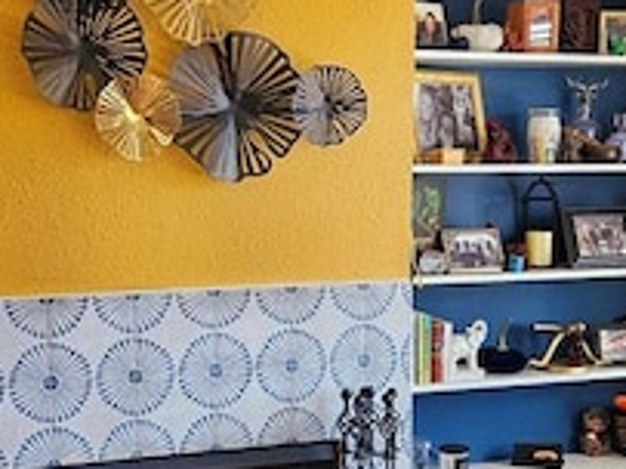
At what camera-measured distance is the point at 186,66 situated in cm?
302

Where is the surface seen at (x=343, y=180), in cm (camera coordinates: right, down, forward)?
(8, -14, 323)

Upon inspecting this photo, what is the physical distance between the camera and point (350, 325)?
3269 mm

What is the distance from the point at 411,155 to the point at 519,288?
0.78 m

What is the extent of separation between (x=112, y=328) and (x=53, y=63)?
2.12 feet

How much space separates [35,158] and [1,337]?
430 millimetres

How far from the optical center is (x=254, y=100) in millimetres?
3083

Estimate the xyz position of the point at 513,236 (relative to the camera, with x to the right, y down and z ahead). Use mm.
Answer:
(632, 7, 3845)

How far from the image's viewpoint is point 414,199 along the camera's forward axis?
3648mm

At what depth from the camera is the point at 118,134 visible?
296 cm

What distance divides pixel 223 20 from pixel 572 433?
1.83m

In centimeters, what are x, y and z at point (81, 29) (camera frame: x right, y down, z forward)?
(-54, -47, 292)

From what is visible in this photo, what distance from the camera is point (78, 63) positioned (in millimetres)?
2916

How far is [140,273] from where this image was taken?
3036mm

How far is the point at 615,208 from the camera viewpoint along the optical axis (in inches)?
154

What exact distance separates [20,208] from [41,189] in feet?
0.22

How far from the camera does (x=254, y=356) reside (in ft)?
10.4

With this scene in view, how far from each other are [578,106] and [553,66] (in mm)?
152
